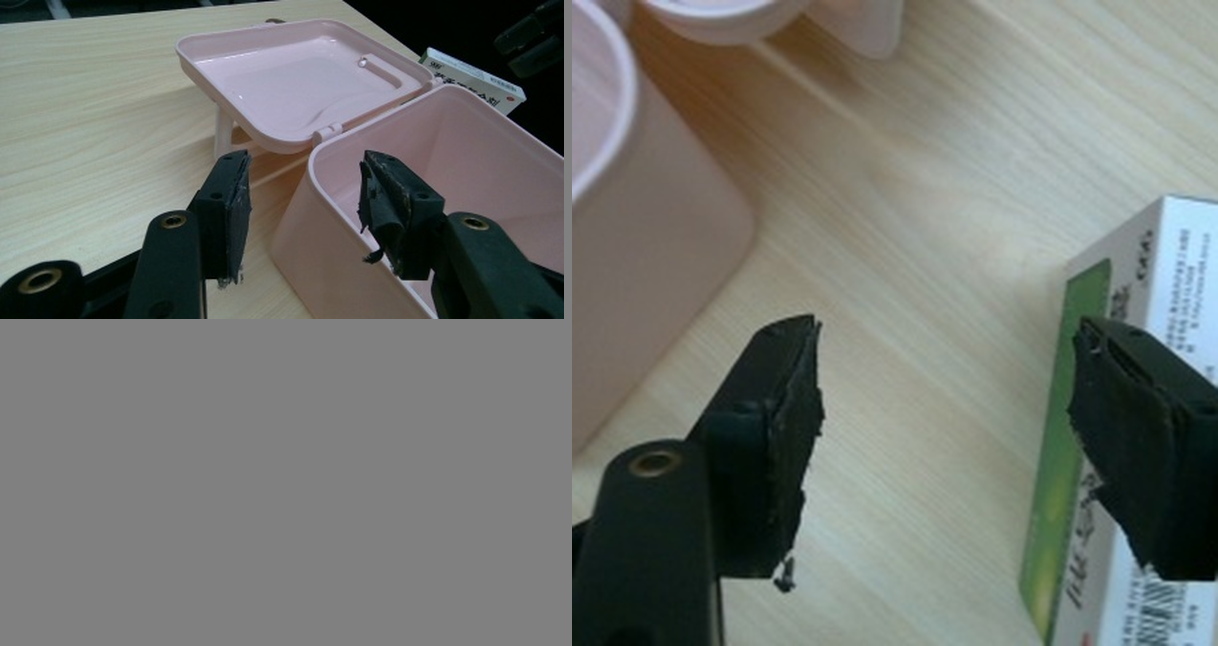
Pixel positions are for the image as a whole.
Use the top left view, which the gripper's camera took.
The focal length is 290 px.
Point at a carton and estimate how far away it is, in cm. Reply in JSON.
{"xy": [474, 78], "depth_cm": 38.7}
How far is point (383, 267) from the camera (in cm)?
14.0
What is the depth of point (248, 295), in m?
0.234
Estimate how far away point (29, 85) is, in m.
0.306
